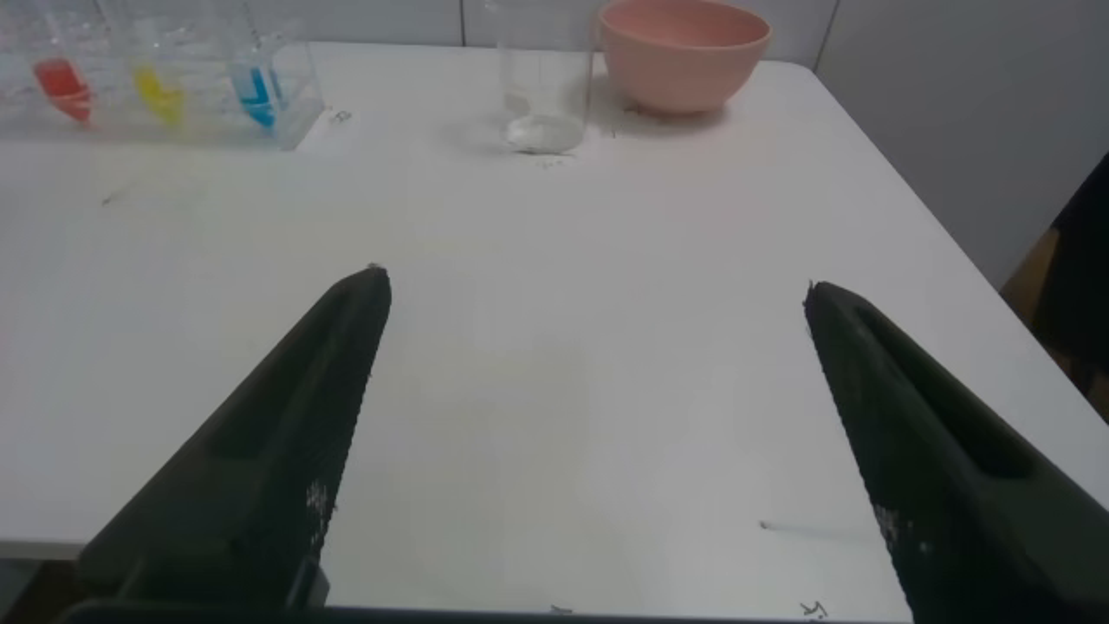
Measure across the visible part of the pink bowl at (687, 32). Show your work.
Physical size ≈ 12.7 cm
Edge pixels: (605, 57), (761, 57)
Size in the image = 761 - 605 = 156 px
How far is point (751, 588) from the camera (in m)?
0.212
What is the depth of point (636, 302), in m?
0.327
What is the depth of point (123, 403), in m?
0.264
